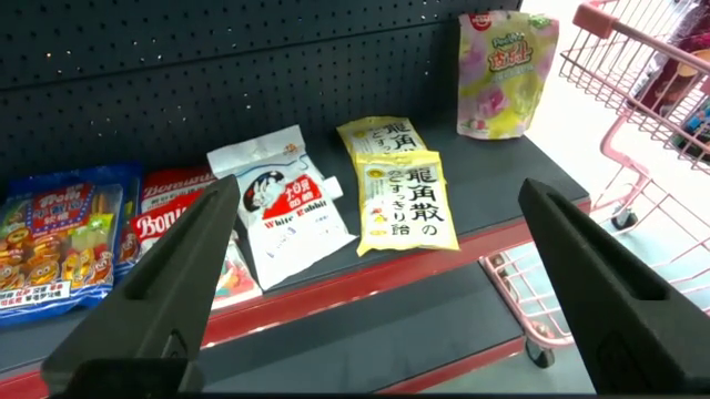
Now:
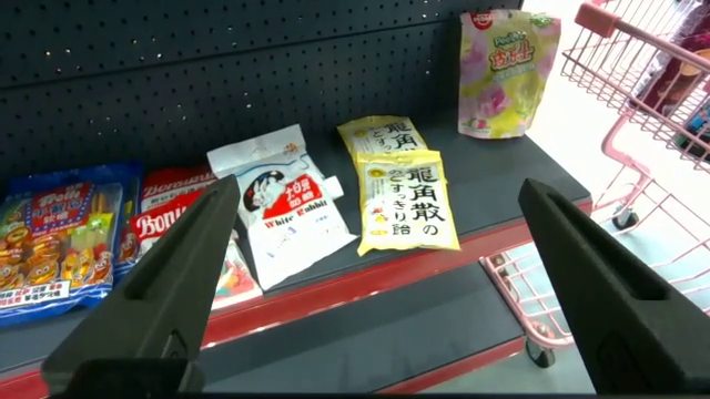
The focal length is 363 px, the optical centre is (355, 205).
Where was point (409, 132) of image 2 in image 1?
[408, 133]
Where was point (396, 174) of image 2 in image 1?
[395, 175]
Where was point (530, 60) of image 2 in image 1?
[529, 61]
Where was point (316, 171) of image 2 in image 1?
[316, 171]
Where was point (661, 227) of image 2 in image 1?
[660, 227]
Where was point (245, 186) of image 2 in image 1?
[245, 187]
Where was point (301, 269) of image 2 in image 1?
[300, 270]
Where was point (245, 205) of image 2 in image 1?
[245, 205]
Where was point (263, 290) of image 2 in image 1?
[263, 290]
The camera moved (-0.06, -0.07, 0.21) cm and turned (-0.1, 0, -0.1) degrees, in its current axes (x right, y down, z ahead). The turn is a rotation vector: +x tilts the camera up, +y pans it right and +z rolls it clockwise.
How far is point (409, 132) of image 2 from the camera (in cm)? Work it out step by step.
In image 1: (408, 133)
Lens distortion: small
Corrected for the turn = (408, 133) rotated by (0.1, 0, 0.1) degrees = (408, 132)
Parallax in x = 408 - 409 = -1 px, too small to triangulate
Depth ~ 61.5 cm
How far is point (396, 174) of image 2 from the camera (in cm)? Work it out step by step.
In image 1: (395, 175)
Lens distortion: small
Corrected for the turn = (395, 175) rotated by (0.1, 0, 0.1) degrees = (395, 174)
Parallax in x = 395 - 396 = -1 px, too small to triangulate
Depth ~ 54.1 cm
